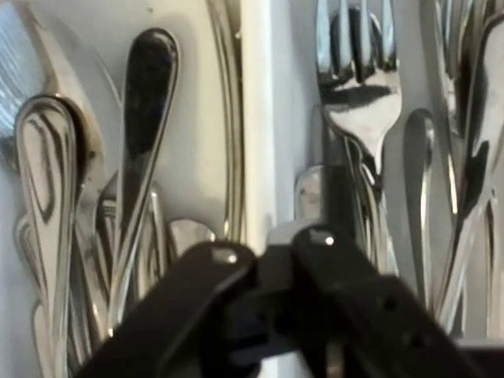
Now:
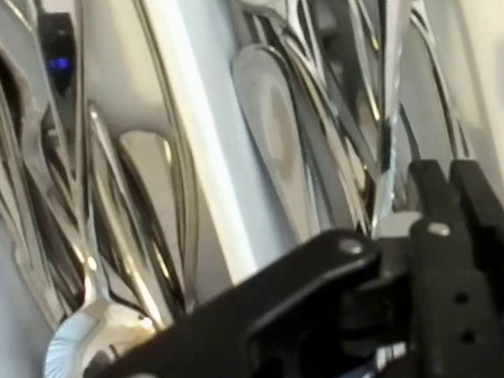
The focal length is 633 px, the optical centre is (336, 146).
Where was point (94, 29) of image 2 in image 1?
[178, 116]
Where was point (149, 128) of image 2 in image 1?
[201, 219]
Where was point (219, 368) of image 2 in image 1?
on the gripper
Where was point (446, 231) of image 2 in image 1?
on the gripper
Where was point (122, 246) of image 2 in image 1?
hidden
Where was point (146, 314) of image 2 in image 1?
out of view
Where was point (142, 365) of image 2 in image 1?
on the gripper
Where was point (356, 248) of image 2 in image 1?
on the gripper
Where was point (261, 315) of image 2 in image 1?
on the gripper
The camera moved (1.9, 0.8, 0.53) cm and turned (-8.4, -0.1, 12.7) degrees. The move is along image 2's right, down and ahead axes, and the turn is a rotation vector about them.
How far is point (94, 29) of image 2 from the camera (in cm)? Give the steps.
Match in image 1: (178, 116)
Lens distortion: small
With the camera's turn undone = (178, 116) rotated by (8.4, 0.1, -12.7) degrees = (164, 59)
Shift in x = 164 − 94 = 70 px
Pixels from centre = 164 − 336 = -172 px
Depth = (focal length × move right − pixels from centre × move ahead) ÷ shift = (633 × 1.9 − (-172) × 0.53) ÷ 70 = (1202.7 − (-91.16)) ÷ 70 = 1293.86 ÷ 70 = 18.5 cm
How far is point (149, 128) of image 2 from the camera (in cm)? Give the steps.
Match in image 1: (201, 219)
Lens distortion: small
With the camera's turn undone = (201, 219) rotated by (8.4, 0.1, -12.7) degrees = (212, 154)
Shift in x = 212 − 149 = 63 px
Pixels from centre = 212 − 336 = -124 px
Depth = (focal length × move right − pixels from centre × move ahead) ÷ shift = (633 × 1.9 − (-124) × 0.53) ÷ 63 = (1202.7 − (-65.72)) ÷ 63 = 1268.42 ÷ 63 = 20.1 cm
